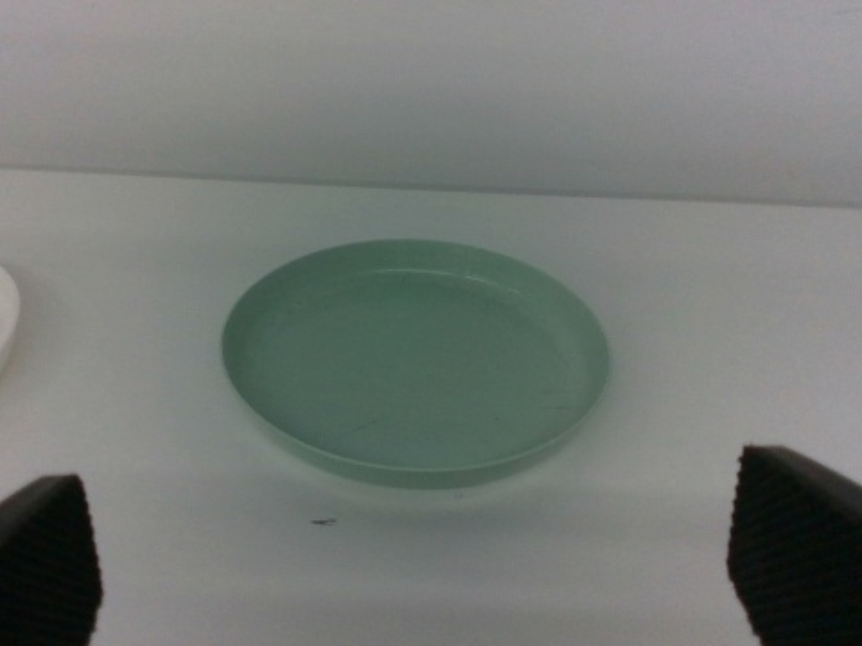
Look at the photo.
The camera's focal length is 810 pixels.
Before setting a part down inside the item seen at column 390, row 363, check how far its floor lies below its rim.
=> 1.5 centimetres.
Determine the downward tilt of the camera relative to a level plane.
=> 34 degrees.
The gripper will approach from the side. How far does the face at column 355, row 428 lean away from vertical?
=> 87 degrees.
